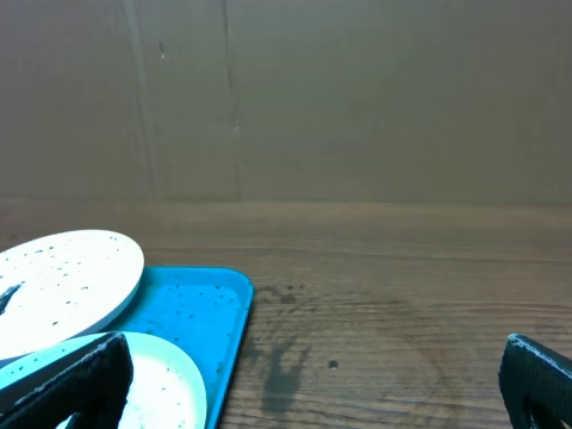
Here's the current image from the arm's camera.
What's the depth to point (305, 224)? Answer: Around 22.0 inches
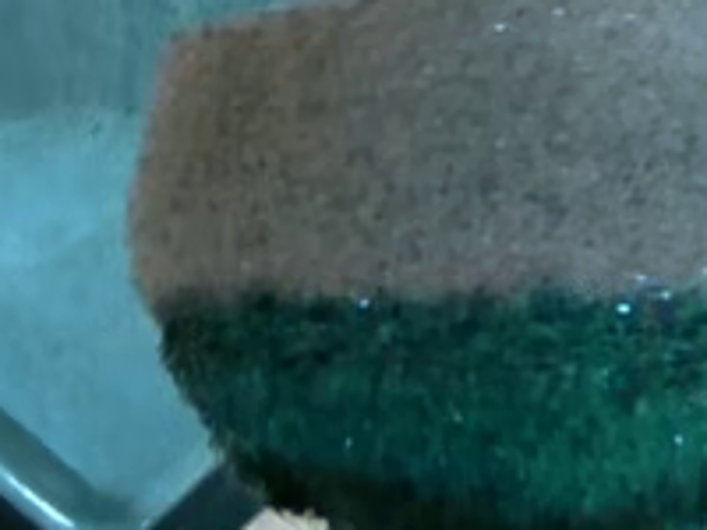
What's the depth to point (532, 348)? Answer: Around 2.5 inches
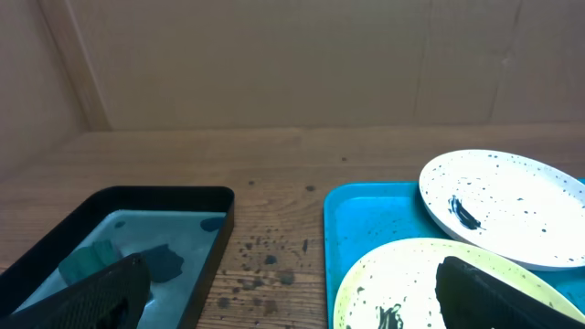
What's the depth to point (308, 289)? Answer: Around 11.1 inches
